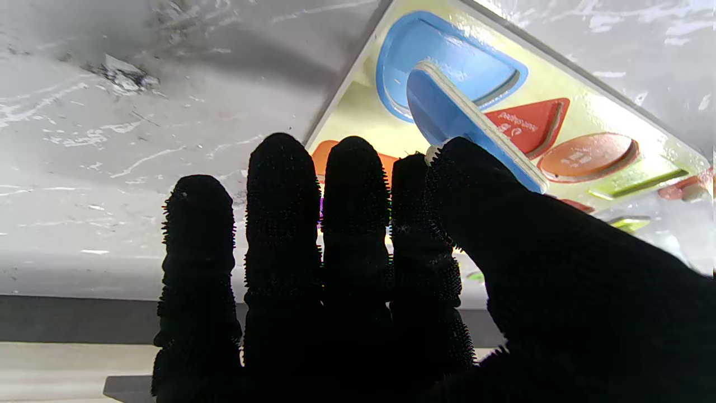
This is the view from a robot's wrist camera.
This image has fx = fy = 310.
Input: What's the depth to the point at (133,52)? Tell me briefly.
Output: The range from the camera to the point at (133,52) is 10.0 cm.
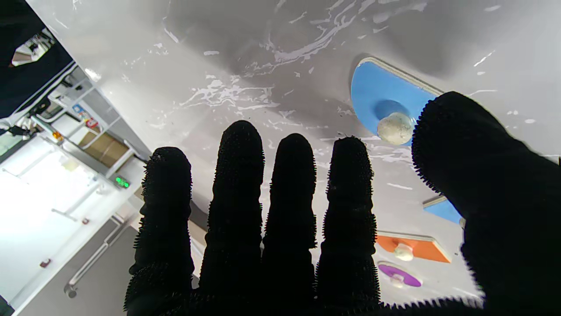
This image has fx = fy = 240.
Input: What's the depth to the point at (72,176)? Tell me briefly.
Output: The range from the camera to the point at (72,176) is 313.8 cm.
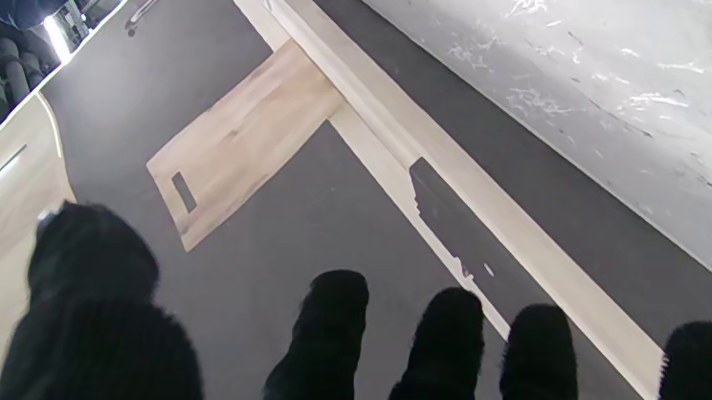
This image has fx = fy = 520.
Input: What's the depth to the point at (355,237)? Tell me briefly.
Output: The range from the camera to the point at (355,237) is 61.2 cm.
